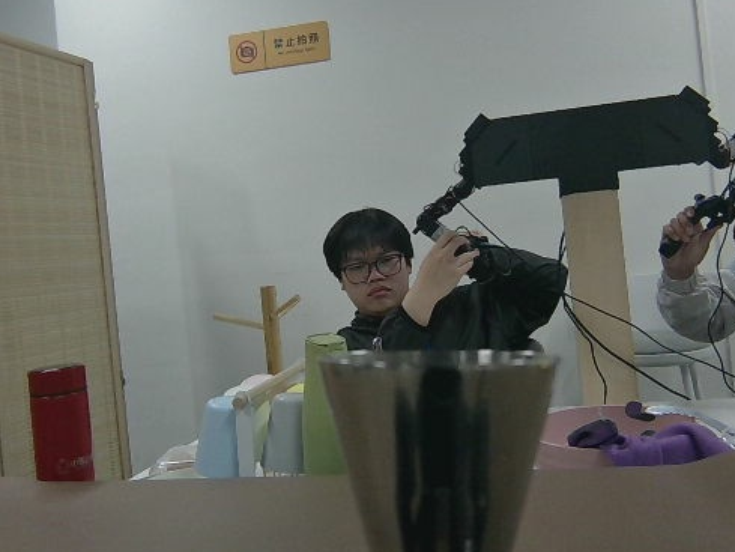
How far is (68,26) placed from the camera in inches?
111.98

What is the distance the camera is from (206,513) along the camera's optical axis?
24.36 inches

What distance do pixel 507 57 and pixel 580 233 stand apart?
1.471 metres

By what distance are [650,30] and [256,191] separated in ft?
5.070

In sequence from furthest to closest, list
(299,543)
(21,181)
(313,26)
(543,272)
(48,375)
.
(313,26), (21,181), (543,272), (48,375), (299,543)

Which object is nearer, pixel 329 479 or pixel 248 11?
pixel 329 479

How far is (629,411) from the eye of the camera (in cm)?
82.5

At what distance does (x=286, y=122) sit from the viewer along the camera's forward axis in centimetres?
266.8

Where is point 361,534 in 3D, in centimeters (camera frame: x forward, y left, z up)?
(53.8, 0.4, -19.6)

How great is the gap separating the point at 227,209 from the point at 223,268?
8.99 inches

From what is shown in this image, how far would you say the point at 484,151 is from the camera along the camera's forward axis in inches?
49.67

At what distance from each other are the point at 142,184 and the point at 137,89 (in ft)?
1.245

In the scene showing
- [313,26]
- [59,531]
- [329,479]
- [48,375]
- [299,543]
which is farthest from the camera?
[313,26]

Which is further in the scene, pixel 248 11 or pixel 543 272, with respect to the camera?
pixel 248 11

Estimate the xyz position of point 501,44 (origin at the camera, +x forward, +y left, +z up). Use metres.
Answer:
(2.507, -0.487, 0.843)

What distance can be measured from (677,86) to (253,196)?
5.214 ft

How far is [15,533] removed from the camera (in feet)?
2.015

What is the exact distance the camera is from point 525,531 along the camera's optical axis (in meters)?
0.512

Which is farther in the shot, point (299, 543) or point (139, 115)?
point (139, 115)

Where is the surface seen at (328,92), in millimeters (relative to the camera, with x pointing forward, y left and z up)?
(2635, 148, 696)

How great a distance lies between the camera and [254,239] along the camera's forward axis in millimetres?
2701

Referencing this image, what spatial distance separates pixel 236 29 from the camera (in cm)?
270.0
